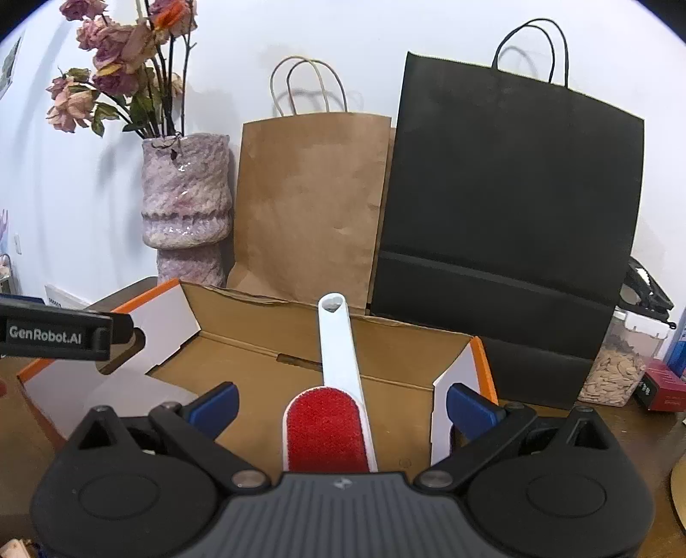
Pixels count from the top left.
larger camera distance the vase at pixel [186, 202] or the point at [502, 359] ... The vase at pixel [186, 202].
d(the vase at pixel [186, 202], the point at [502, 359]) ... 41 centimeters.
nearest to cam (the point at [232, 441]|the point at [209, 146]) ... The point at [232, 441].
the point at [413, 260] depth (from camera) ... 29 centimeters.
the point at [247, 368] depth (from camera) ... 32 centimeters.
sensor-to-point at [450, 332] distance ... 28 centimeters.
